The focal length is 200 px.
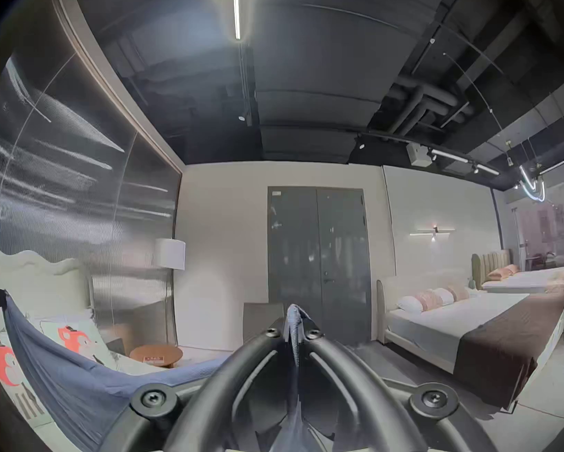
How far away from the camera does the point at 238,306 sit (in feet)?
7.921

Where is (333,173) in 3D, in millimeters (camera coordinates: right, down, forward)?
(783, -820, 2885)

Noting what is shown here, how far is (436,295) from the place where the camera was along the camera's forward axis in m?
1.961

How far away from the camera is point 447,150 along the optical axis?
209.6 centimetres

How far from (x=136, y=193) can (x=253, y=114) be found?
1.569 metres

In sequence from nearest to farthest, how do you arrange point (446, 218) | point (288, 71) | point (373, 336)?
point (288, 71) → point (373, 336) → point (446, 218)

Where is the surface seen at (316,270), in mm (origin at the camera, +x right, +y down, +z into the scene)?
(465, 596, 2573)

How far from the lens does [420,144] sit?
7.016 feet

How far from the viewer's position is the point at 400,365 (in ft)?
4.932

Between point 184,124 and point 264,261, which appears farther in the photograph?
point 184,124

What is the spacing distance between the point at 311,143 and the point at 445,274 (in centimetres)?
296.9

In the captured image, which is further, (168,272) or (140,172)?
(168,272)

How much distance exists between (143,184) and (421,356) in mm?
3538

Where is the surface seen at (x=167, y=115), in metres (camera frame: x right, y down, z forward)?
(-2.078, -1.966, 2.784)

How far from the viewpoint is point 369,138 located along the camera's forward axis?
3091mm

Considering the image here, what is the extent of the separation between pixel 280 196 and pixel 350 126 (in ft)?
4.402

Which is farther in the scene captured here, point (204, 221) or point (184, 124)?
point (184, 124)

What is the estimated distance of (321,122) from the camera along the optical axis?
2074mm

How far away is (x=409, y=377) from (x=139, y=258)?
3.047 meters

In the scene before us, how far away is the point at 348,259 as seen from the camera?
260.8cm

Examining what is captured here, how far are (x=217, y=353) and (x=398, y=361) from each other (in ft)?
7.306

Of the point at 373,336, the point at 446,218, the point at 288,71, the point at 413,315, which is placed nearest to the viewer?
the point at 288,71

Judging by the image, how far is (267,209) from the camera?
2.741 m
